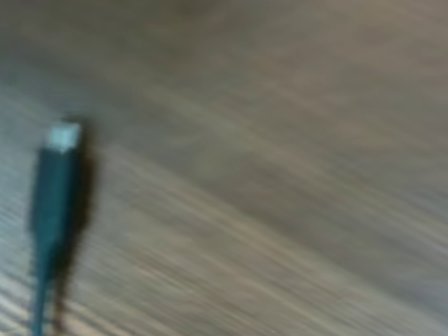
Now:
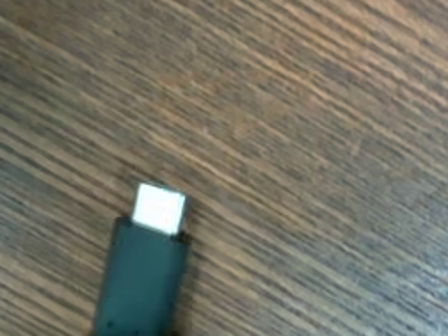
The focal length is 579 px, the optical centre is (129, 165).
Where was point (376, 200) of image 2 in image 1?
[412, 119]
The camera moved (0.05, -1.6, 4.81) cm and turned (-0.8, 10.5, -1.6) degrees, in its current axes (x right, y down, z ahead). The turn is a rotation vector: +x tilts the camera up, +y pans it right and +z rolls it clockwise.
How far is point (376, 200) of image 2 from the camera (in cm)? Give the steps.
Match in image 1: (412, 119)
Lens distortion: small
Corrected for the turn = (412, 119) rotated by (0.8, -10.5, 1.6) degrees = (291, 120)
Parallax in x = 291 - 376 = -85 px
Pixels from centre = 291 - 129 = 162 px
Depth = (focal length * move right - pixels from centre * move ahead) / parallax = (579 * 0.05 - 162 * 4.81) / (-85) = (28.95 - 779.22) / (-85) = -750.27 / (-85) = 8.8 cm
